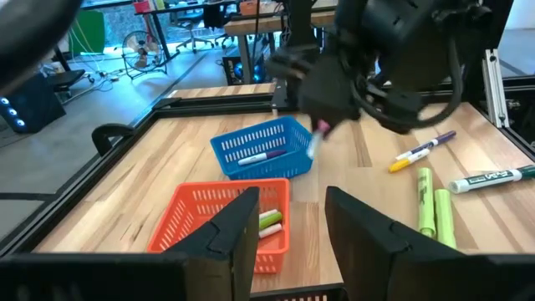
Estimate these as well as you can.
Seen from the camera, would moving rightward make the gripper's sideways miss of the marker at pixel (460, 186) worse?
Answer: no
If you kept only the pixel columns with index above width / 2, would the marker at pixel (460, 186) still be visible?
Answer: yes
